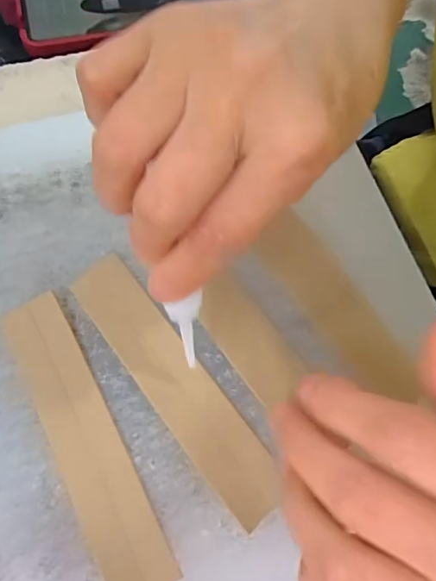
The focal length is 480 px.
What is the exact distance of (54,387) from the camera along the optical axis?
21.3cm

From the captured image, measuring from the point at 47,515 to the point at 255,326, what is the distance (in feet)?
0.381

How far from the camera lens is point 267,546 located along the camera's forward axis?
200mm

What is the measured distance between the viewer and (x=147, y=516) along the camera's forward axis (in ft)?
0.655

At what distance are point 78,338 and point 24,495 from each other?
6.6 centimetres

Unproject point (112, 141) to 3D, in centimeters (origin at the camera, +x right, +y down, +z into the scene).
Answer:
(-3.0, -4.2, 13.0)

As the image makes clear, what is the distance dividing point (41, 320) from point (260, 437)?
0.109m

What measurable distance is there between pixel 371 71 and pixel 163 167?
0.080 m

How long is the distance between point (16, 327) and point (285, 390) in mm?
123

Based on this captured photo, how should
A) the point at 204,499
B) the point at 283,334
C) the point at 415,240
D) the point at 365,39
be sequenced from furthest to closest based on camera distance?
the point at 415,240 > the point at 283,334 > the point at 204,499 > the point at 365,39

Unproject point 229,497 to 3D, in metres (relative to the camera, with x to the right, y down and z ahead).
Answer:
(0.004, 0.082, 0.202)

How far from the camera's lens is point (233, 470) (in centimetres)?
20.5

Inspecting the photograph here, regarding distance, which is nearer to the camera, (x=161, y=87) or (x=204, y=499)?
(x=161, y=87)

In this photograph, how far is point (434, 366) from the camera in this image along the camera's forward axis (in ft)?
0.509

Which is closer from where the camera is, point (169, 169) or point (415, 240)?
point (169, 169)

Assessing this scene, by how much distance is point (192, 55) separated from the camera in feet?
0.429

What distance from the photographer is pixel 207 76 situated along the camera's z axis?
128mm

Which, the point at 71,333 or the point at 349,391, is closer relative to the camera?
the point at 349,391

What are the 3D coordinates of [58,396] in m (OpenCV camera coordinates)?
(-0.070, 0.046, 0.212)

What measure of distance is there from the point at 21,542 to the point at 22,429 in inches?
1.63

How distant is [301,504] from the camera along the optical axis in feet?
0.529

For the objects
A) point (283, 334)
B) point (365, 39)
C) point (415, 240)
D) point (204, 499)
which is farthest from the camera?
point (415, 240)

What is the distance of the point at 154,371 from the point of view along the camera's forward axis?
0.216m
